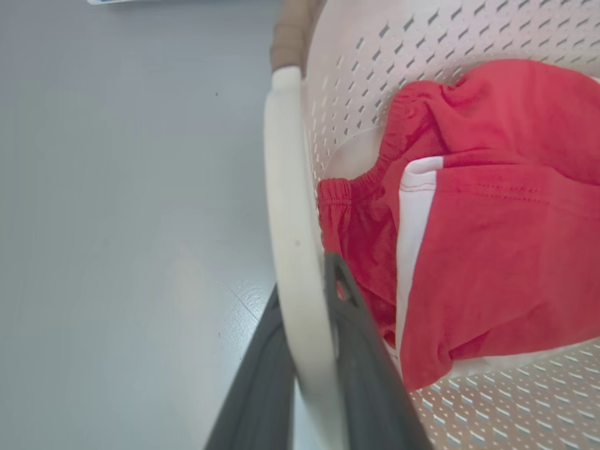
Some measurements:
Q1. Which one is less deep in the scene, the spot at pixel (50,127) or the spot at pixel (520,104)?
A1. The spot at pixel (520,104).

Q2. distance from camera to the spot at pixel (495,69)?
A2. About 162 millimetres.

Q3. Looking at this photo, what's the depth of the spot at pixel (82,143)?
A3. About 309 millimetres.

